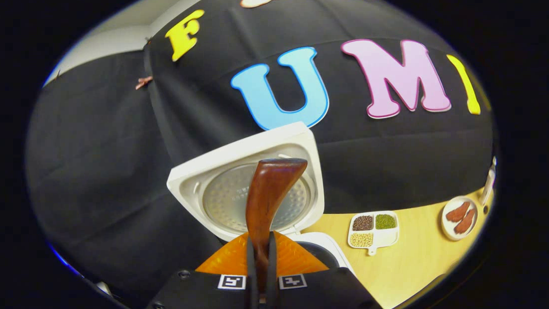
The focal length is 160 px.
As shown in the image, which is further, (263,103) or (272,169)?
(263,103)

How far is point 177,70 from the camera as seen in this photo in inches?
18.79

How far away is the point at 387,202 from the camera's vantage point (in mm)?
484

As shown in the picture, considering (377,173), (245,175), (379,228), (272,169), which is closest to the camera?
(272,169)

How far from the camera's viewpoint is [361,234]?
0.363 m

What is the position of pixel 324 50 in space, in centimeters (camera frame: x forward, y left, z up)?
(36.6, -15.8, 35.6)

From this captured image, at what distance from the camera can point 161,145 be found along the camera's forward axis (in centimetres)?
59.4

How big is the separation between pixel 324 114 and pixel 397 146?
0.273m

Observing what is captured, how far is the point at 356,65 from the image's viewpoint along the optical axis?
0.354 meters

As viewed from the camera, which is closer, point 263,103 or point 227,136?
point 263,103

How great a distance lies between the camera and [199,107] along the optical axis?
0.533m

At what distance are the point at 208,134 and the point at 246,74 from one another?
11.31 inches

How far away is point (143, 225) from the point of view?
573 millimetres

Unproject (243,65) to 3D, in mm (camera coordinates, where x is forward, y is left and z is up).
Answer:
(463, 98, 349)

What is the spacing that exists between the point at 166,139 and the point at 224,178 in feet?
1.903

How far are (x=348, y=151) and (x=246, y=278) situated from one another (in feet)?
1.629

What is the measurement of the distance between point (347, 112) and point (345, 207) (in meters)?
0.404

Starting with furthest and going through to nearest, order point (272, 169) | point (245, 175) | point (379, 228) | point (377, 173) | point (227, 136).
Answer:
point (227, 136)
point (377, 173)
point (379, 228)
point (245, 175)
point (272, 169)

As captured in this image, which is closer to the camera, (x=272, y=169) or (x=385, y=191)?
(x=272, y=169)

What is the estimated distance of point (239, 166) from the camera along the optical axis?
0.593 feet

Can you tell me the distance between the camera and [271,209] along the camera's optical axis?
0.336 feet

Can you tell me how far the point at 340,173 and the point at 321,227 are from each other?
0.218 m

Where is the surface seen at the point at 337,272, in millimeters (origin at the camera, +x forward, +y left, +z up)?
(62, -38, -75)
